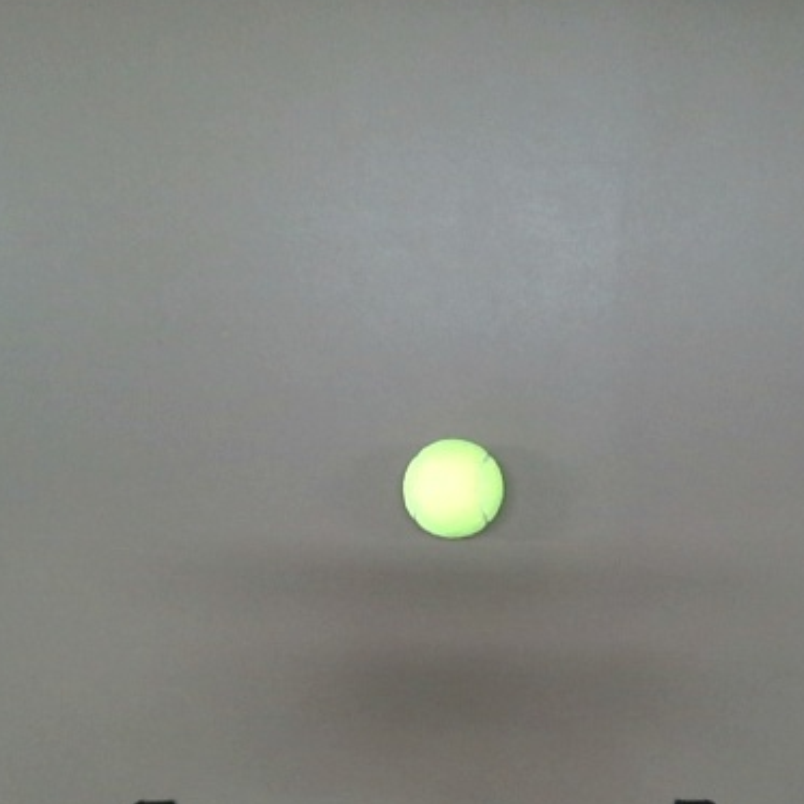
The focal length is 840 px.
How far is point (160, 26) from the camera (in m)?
0.549
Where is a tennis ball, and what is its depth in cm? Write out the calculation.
Pixel: (453, 483)
Opposite edges: (404, 489), (503, 489)
Apparent span = 503 - 404 = 99 px
Physical span ≈ 6.5 cm
Depth = focal length * physical span / apparent span = 840 * 6.5 / 99 = 55.2 cm
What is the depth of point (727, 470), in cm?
58.0
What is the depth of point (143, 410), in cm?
58.7
